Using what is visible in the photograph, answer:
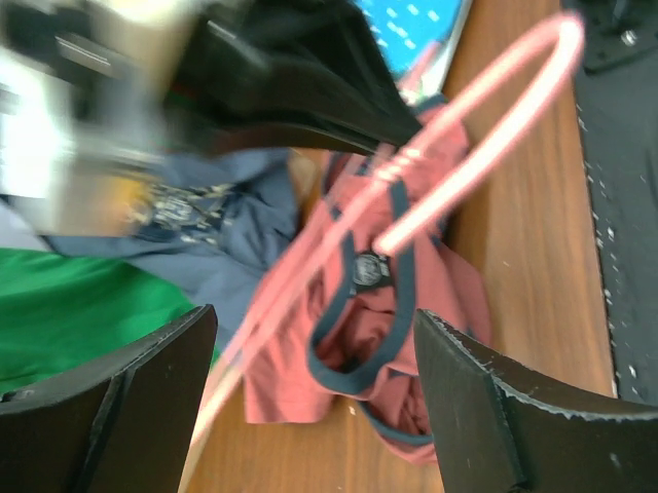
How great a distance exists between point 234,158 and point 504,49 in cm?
31.5

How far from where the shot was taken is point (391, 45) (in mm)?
505

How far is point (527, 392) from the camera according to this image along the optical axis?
2.89 inches

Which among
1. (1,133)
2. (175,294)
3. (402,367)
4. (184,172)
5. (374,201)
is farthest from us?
(175,294)

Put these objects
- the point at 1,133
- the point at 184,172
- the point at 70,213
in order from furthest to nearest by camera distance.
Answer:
the point at 184,172, the point at 70,213, the point at 1,133

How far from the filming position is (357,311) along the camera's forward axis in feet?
1.15

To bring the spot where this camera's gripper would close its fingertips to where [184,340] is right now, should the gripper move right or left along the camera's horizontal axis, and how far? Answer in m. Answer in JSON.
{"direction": "left", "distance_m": 0.036}

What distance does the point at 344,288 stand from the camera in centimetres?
34.6

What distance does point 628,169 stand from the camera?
0.32 metres

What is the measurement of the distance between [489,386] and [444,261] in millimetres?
276

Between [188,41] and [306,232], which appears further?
[306,232]

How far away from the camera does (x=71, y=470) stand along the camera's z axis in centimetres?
6.7

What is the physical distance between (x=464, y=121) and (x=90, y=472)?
17.29 inches

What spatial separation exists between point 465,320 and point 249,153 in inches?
11.37

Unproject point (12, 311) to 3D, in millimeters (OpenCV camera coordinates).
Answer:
(-315, 61, 387)

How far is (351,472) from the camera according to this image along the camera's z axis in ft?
1.27

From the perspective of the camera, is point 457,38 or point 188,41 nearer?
point 188,41

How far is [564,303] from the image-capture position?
32.3cm

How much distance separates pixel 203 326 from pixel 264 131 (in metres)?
0.08

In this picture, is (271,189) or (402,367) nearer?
(402,367)

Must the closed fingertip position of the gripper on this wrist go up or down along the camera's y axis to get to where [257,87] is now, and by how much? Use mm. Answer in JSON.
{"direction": "up", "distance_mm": 80}

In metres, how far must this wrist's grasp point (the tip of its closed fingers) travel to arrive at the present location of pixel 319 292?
0.27

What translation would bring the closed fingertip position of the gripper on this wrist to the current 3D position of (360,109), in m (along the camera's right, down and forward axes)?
(0.019, -0.085, 0.024)

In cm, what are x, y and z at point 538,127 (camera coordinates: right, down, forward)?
(19.3, -11.6, 37.8)

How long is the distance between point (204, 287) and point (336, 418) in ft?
0.67

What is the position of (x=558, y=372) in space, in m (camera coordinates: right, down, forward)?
(0.175, 0.096, 0.311)

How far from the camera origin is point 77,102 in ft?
0.30
